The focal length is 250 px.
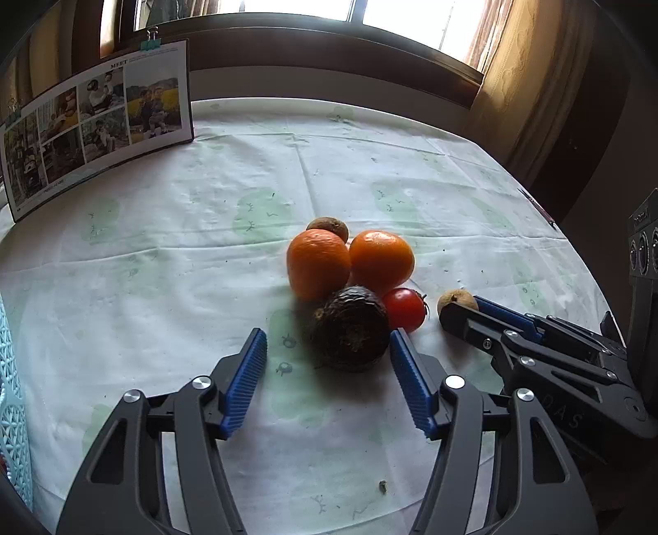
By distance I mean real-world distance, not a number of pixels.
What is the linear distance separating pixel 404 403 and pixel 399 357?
1.43 inches

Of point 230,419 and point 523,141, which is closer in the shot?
point 230,419

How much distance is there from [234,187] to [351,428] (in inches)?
7.91

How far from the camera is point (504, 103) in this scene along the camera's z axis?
0.562 meters

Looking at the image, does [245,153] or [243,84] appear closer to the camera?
[245,153]

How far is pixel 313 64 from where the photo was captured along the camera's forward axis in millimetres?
499

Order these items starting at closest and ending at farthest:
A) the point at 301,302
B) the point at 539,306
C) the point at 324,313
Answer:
the point at 324,313
the point at 301,302
the point at 539,306

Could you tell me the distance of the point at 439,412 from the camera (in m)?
0.064

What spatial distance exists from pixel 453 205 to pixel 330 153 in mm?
154

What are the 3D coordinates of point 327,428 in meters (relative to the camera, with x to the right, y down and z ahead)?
(0.000, 0.076, 0.104)

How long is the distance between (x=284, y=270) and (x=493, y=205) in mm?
302

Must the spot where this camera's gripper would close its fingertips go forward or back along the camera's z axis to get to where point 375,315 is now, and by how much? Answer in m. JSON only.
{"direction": "back", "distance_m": 0.018}

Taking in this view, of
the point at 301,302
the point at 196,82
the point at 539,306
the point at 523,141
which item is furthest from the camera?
the point at 523,141

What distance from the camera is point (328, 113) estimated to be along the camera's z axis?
0.352 m

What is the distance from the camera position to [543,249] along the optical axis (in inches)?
9.91

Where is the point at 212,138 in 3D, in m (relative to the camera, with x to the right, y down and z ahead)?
(-0.142, -0.163, 0.261)

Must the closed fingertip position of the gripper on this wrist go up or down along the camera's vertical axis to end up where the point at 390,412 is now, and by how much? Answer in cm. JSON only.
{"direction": "down", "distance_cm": 3.9}

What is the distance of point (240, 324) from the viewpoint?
131mm

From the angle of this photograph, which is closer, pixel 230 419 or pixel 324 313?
pixel 230 419

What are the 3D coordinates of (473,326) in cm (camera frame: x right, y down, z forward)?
(7.8, 3.0, 11.6)

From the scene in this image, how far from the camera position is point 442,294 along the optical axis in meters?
0.169

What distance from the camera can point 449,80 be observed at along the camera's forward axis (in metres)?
0.574

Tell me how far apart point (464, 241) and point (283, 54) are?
623 mm

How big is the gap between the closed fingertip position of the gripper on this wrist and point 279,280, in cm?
4.7

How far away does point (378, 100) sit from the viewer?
60.0 centimetres

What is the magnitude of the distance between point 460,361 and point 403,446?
66 millimetres

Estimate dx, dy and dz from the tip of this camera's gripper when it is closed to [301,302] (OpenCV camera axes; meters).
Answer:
(-0.014, -0.016, 0.016)
